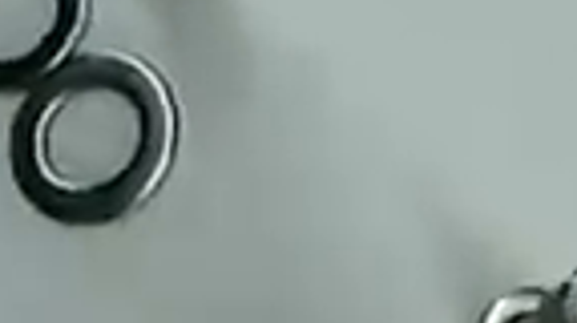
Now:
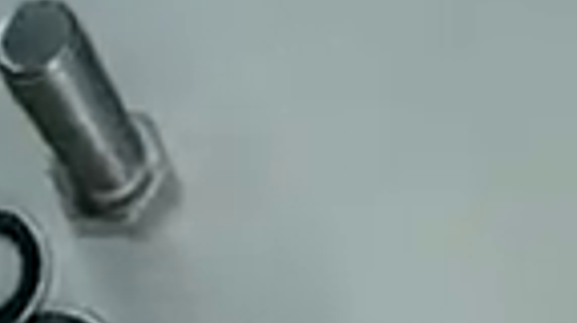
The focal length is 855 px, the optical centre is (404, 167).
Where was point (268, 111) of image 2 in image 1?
out of view
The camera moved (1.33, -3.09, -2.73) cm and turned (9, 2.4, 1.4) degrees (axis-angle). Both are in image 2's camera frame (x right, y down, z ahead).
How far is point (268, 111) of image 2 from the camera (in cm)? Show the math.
Same point in image 1: out of view, so can't triangulate
Depth ≈ 22.3 cm
